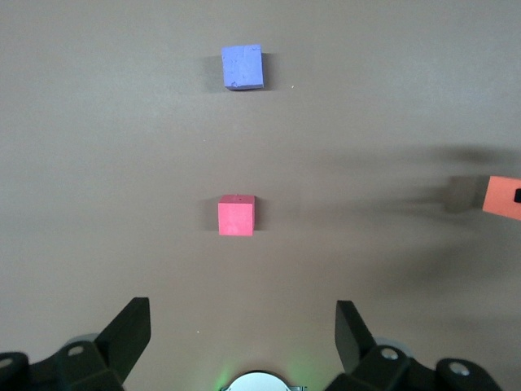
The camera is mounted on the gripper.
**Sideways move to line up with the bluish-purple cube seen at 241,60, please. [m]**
Looks like 0.024 meters to the left.

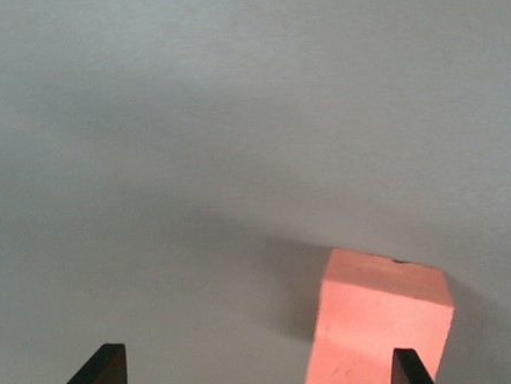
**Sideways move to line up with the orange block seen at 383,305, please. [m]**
Looks like 0.054 meters to the right.

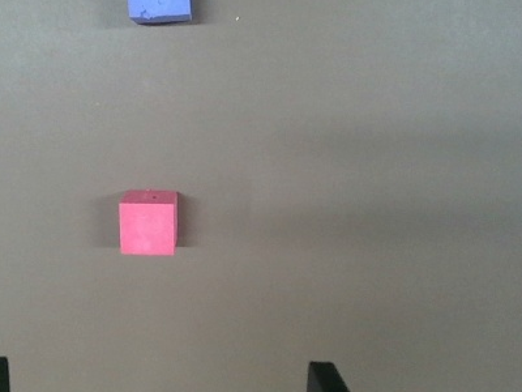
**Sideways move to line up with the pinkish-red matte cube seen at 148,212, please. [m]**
Looks like 0.036 meters to the left.

